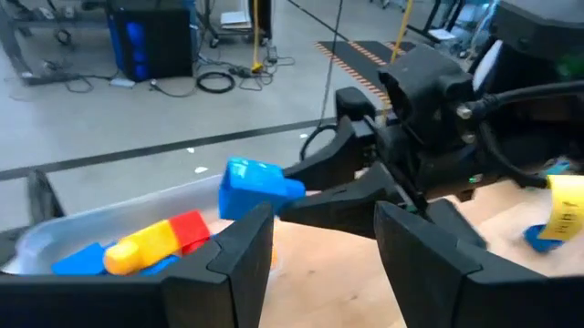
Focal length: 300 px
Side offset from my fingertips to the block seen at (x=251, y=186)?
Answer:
left 3.9 cm
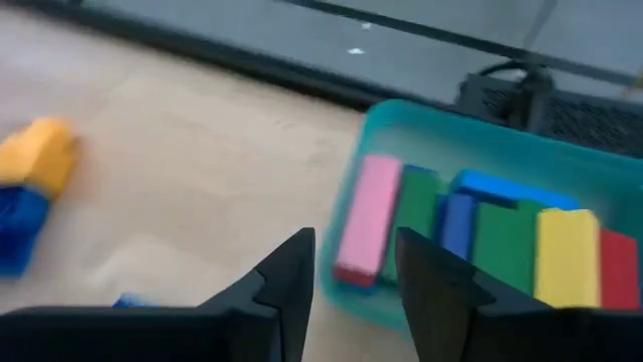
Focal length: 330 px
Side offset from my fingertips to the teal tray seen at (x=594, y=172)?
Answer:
right 15.6 cm
